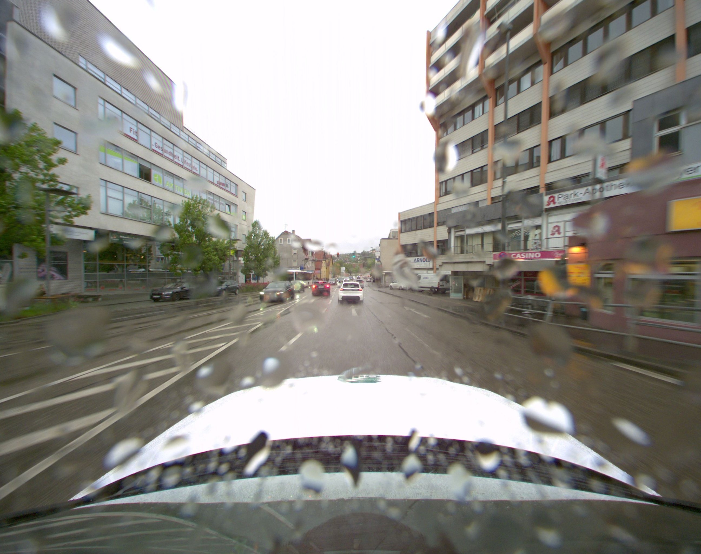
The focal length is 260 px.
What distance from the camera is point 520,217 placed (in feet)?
66.8

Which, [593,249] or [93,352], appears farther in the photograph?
[593,249]

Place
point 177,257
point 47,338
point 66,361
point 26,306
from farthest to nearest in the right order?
point 177,257 → point 26,306 → point 47,338 → point 66,361

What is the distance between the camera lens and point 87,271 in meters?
23.4

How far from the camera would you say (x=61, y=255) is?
21.4 metres

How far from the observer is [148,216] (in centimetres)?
2796

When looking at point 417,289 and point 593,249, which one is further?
point 417,289

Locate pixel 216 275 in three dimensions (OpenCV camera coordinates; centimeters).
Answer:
(-2276, 5, 4293)

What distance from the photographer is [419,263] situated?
36.3m

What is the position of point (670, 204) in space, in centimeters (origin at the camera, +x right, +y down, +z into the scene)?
(730, -162, 608)

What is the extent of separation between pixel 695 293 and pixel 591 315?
265 cm

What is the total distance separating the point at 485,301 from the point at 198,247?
30959 mm

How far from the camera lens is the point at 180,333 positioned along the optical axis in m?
7.43

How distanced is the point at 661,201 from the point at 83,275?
3541cm

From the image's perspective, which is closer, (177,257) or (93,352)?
(93,352)

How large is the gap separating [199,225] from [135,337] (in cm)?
2649

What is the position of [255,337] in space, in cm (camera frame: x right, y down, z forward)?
(-260, 160, 681)

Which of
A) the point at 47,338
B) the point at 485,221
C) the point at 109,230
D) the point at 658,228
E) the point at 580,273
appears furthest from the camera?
the point at 109,230

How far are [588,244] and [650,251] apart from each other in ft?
7.28

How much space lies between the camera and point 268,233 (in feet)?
158

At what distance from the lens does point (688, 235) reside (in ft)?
19.3

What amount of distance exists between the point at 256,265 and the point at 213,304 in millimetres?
21270

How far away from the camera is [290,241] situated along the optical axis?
222 feet
